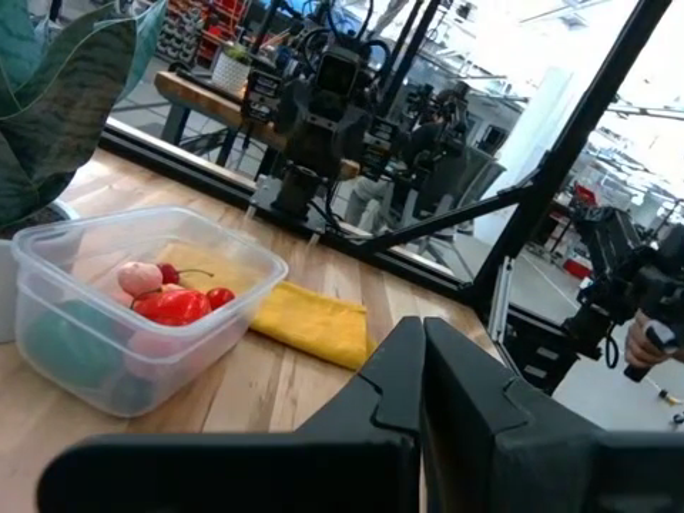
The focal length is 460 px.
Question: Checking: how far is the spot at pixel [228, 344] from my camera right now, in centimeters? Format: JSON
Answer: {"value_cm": 38.9}

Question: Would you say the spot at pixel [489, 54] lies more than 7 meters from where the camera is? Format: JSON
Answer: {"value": false}

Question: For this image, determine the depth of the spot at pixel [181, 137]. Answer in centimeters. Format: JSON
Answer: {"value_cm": 194.3}

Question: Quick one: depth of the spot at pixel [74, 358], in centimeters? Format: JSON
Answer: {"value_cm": 28.9}

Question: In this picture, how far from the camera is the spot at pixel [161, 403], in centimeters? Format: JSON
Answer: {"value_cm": 31.7}

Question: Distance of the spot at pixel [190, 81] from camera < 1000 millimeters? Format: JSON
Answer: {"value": false}

